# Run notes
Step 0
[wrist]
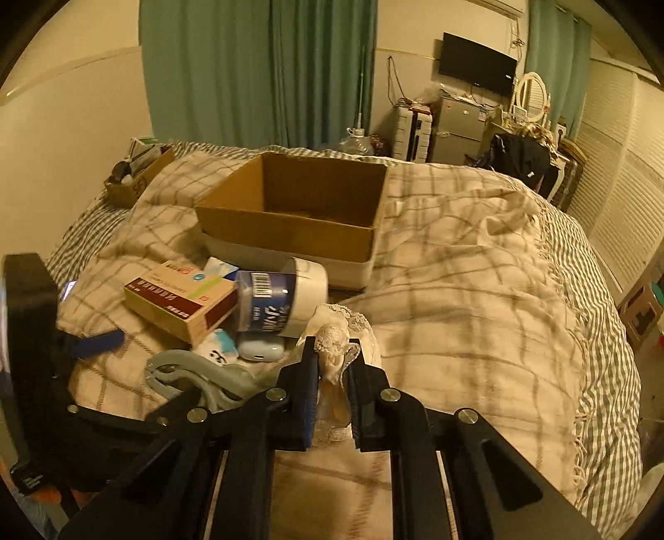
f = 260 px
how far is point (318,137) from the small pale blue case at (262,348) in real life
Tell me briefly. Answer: Looks like 2420 mm.
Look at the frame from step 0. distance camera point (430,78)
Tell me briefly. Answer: About 1577 mm.
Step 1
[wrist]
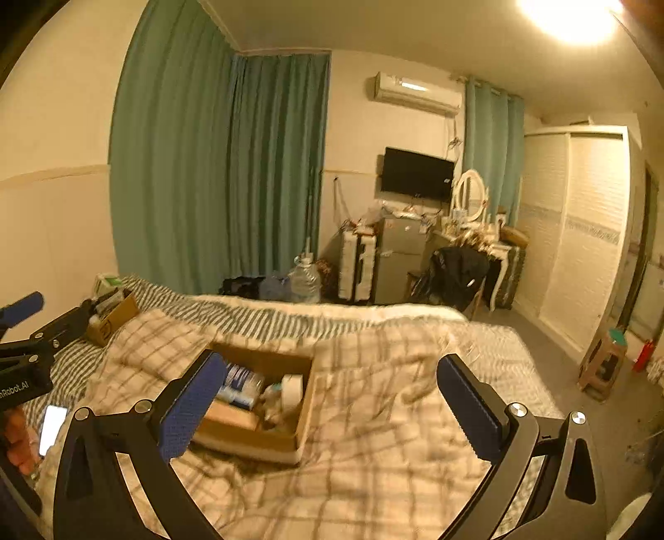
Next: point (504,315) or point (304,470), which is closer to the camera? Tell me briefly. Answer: The nearer one is point (304,470).
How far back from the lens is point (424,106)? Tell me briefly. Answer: I'd estimate 1965 mm.
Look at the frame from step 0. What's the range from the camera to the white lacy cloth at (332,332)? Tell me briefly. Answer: Its depth is about 109 mm.
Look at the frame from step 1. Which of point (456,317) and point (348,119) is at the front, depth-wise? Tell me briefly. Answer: That would be point (456,317).
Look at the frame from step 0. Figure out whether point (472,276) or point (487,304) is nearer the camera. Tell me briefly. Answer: I'd say point (487,304).
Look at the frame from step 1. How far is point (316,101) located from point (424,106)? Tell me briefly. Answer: ~1046 mm
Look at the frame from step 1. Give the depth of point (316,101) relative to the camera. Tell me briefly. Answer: Approximately 2013 mm.
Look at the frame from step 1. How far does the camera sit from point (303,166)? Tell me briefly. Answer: I'd say 2238 mm.
